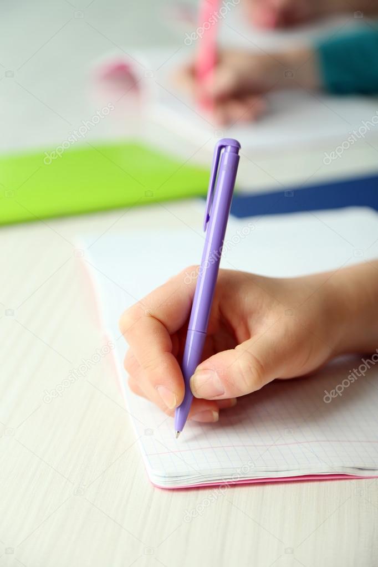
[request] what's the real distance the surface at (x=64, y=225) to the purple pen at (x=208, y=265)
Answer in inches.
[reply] Roughly 9.3 inches.
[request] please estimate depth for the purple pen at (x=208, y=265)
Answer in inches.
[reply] Roughly 17.6 inches.
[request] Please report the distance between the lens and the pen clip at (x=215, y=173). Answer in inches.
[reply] Roughly 17.8 inches.
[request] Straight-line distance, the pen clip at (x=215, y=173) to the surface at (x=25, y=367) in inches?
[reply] Roughly 5.8 inches.
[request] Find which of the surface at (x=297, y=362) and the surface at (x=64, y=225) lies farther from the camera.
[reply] The surface at (x=64, y=225).
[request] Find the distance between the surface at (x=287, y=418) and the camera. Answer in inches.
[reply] Roughly 18.8 inches.
